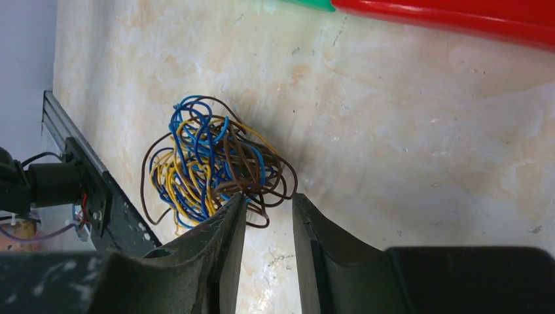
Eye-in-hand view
Prompt: How far away from the viewer does the spot at (x=348, y=46) sit, in mm? Answer in JSON.
Response: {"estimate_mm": 150}

Prompt: How far away from the viewer does the spot at (x=284, y=123) sit, in mm? Answer in JSON.
Response: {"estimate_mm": 181}

Prompt: How far away from the viewer does the spot at (x=319, y=33) sit, in mm? Answer in JSON.
Response: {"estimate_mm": 161}

Prompt: How far away from the viewer does the spot at (x=135, y=123) sit, in mm? Answer in JSON.
Response: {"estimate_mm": 324}

